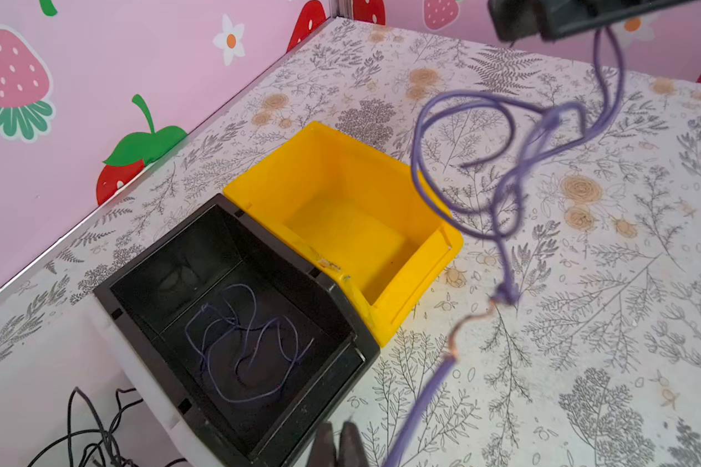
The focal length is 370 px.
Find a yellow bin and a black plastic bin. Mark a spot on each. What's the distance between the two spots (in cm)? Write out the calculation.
Yellow bin: pixel (330, 194), depth ≈ 40.7 cm
Black plastic bin: pixel (219, 250), depth ≈ 33.9 cm
Difference across the image ≈ 11.1 cm
Depth difference = 40.7 − 33.9 = 6.8 cm
Total distance = √(difference across the image² + depth difference²) = √(11.1² + 6.8²) = 13.0 cm
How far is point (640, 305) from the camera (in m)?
0.301
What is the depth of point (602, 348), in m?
0.285
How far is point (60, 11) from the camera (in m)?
0.366
